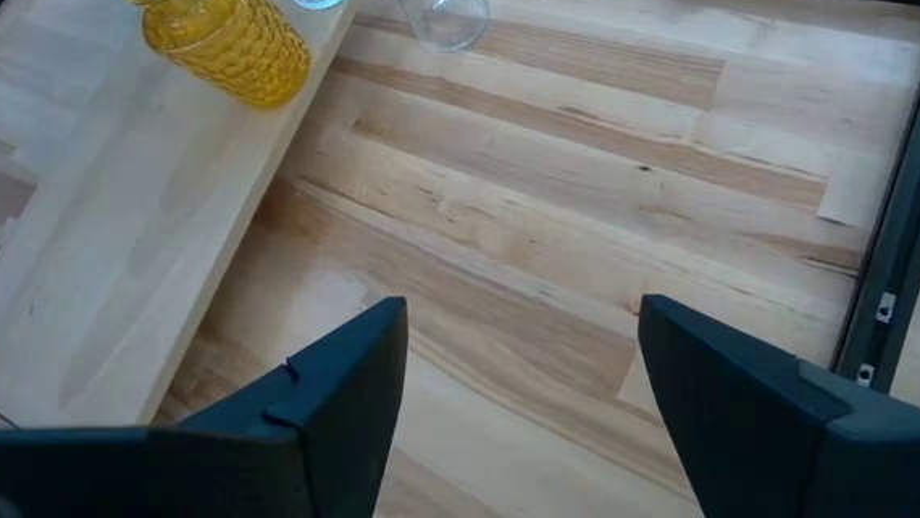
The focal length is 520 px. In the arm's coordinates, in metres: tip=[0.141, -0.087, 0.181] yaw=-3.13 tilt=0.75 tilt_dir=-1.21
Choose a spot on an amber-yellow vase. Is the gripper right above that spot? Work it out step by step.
Amber-yellow vase: at (215, 25)
Where the gripper would land: (612, 376)
Offset right in the image ~ -0.189 m
Offset up in the image ~ 0.183 m
Image right, in the arm's axes = (cos(yaw), sin(yaw)) = (cos(-3.13), sin(-3.13)) = (-1.000, -0.012)
Image up, in the arm's axes = (-sin(yaw), cos(yaw)) = (0.012, -1.000)
Move = offset right * image right + offset up * image up = -0.189 * (-1.000, -0.012) + 0.183 * (0.012, -1.000) = (0.191, -0.181) m
Target = tip + move = (0.141, -0.087) + (0.191, -0.181) = (0.332, -0.268) m
Length of the move = sqrt(0.191**2 + (-0.181)**2) = 0.263 m
Lined up (within 0.02 m)? 0.263 >= 0.02, so no
